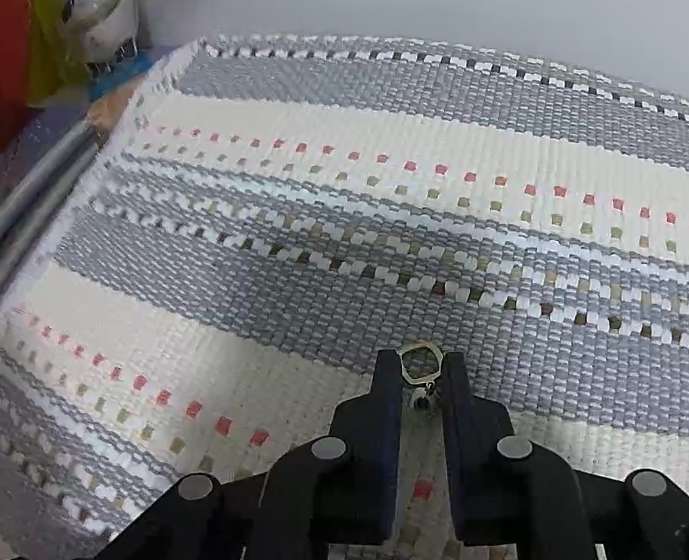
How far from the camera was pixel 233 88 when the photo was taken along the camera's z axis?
0.23 metres

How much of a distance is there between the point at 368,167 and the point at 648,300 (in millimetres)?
125

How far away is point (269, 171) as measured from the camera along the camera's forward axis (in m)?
0.19

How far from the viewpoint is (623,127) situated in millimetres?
167

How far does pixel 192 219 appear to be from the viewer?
7.23 inches

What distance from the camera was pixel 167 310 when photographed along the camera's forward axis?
0.16 meters

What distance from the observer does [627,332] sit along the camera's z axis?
0.12 meters

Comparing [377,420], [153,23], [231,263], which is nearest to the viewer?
[377,420]

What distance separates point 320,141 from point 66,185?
0.15 metres

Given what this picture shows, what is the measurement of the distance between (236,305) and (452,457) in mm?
100

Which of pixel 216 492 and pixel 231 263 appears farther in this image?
pixel 231 263

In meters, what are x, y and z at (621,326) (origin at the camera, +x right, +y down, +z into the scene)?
(0.094, 0.018, 0.128)

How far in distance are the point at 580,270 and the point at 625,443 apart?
6.5 centimetres

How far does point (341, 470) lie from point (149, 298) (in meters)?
0.12

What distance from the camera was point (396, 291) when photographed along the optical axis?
5.90 inches

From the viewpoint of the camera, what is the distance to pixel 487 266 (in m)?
0.15

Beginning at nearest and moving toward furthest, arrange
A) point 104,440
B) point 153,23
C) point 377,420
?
point 377,420
point 104,440
point 153,23

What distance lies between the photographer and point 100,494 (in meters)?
0.12

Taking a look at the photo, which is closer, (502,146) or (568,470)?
(568,470)

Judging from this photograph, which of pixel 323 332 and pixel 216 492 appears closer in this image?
pixel 216 492

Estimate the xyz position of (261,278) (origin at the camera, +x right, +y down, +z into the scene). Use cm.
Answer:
(-3.1, 0.0, 16.2)

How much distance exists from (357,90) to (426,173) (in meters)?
0.07

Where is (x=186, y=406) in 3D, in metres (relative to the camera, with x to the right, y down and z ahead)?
(-0.055, 0.042, 0.137)
